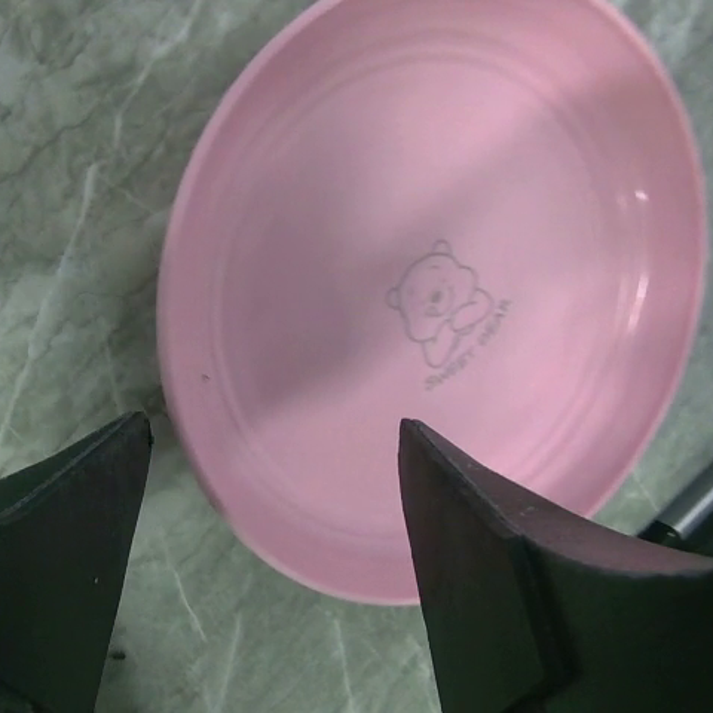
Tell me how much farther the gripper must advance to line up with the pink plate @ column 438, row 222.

That'd be 83 millimeters.

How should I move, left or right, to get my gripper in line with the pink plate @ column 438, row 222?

Confirmed: right.

